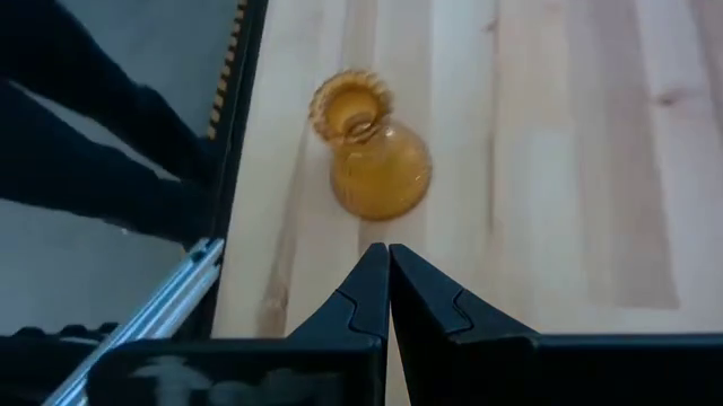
closest to lens, the point at [412, 111] or the point at [563, 309]: the point at [563, 309]
camera depth of the point at [568, 332]: 0.20 m
far object the point at [383, 282] vs the point at [146, 29]: the point at [146, 29]
